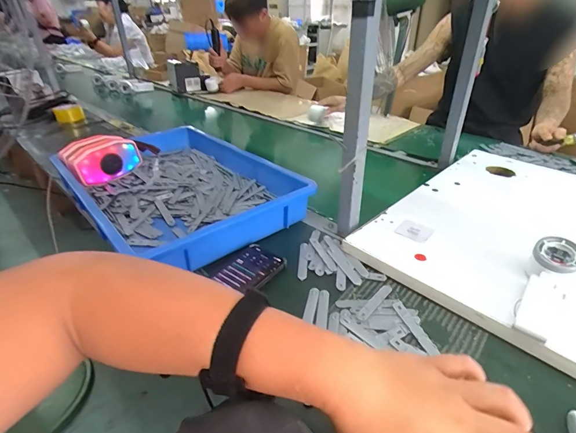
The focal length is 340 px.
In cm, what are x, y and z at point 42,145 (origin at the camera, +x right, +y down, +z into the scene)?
(-90.0, -26.0, 124.3)

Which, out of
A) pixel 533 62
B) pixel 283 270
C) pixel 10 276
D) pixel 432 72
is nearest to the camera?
pixel 10 276

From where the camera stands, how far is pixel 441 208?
0.684 meters

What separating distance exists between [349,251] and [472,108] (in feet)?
3.198

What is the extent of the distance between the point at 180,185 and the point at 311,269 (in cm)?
40.0

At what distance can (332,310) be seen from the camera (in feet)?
1.622

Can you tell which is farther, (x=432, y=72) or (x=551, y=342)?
(x=432, y=72)

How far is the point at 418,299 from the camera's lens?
0.515 metres

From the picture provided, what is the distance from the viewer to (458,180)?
2.567 feet

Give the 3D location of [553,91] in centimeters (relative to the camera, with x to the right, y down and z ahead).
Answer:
(89.5, -41.9, 114.6)

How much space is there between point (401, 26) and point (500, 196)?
1.218 meters

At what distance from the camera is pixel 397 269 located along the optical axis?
53.9 cm

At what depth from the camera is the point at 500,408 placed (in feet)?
0.828

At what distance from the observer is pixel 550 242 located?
48.4 centimetres

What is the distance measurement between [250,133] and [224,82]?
28.2cm

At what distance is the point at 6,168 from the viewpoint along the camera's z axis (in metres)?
1.576

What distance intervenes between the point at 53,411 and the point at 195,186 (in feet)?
3.256

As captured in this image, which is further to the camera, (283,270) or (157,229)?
(157,229)

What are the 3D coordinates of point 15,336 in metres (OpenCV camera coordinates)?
(-0.185, 0.082, 0.232)

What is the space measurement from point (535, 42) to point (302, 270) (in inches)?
45.26

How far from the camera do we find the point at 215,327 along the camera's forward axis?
0.255 m

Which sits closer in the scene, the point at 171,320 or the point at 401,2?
the point at 171,320

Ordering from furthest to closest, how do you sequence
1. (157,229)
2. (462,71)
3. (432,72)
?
(432,72), (462,71), (157,229)
